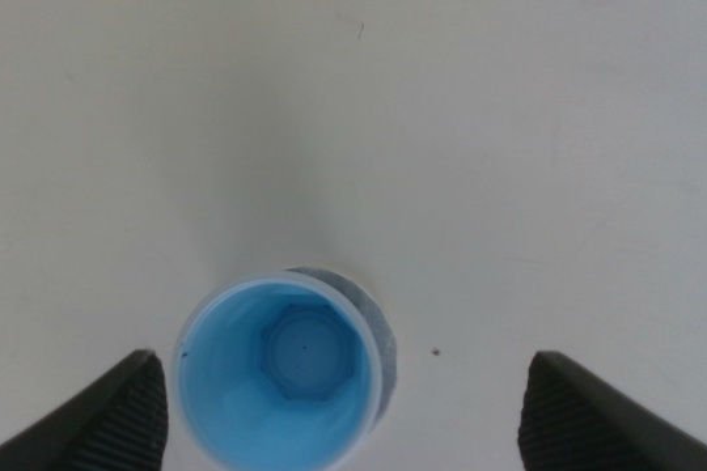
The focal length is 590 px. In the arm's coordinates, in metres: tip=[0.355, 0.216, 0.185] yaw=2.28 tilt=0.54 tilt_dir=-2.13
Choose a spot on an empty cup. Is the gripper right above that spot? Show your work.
Empty cup: at (283, 373)
Spot straight below the gripper: (388, 356)
Offset right in the picture ≈ -0.049 m
Offset up in the picture ≈ -0.008 m
Picture right, in the arm's axes = (cos(yaw), sin(yaw)) = (cos(2.28), sin(2.28)) = (-0.651, 0.759)
Picture up, in the arm's axes = (-sin(yaw), cos(yaw)) = (-0.759, -0.651)
Move = offset right × picture right + offset up × picture up = -0.049 × (-0.651, 0.759) + (-0.008) × (-0.759, -0.651) = (0.038, -0.032) m
Target = tip + move = (0.355, 0.216) + (0.038, -0.032) = (0.393, 0.184) m
Distance to move = √(0.038² + (-0.032)²) = 0.050 m
Lined up (within 0.02 m)? 0.050 ≥ 0.02, so no
